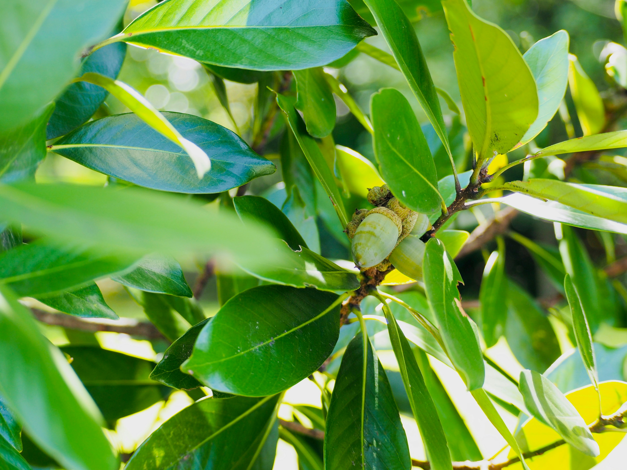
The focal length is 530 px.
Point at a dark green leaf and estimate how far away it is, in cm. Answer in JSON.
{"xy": [162, 154], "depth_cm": 21.0}
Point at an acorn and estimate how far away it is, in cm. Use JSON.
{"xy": [375, 237], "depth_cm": 20.3}
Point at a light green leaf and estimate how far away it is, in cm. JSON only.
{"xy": [265, 340], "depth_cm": 19.3}
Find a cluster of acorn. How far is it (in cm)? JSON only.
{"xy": [387, 234], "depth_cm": 20.4}
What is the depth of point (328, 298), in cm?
22.7
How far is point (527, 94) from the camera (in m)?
0.181
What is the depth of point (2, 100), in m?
0.133
